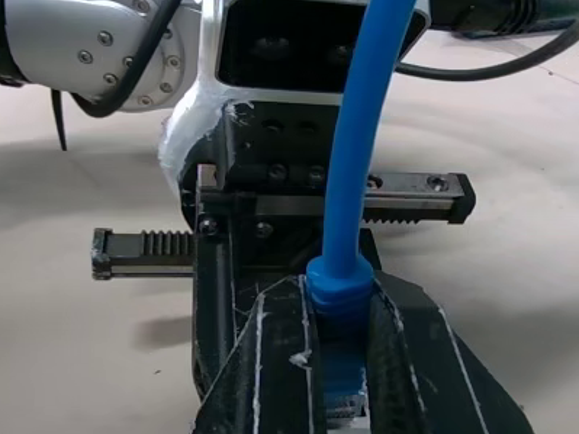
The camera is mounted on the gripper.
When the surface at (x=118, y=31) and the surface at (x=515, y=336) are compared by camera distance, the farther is the surface at (x=118, y=31).
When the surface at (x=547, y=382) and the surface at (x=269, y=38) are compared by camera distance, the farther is the surface at (x=547, y=382).
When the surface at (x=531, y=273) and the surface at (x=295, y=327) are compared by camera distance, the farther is the surface at (x=531, y=273).
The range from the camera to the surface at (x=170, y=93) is 9.0 inches.
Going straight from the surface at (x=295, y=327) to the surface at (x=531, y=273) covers 5.7 inches.
